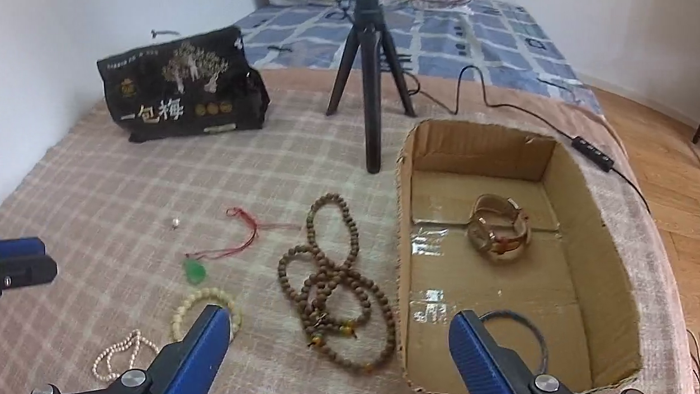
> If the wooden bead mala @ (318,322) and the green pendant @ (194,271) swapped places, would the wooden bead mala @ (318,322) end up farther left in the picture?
yes
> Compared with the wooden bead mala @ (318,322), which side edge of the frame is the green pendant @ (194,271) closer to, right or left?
left
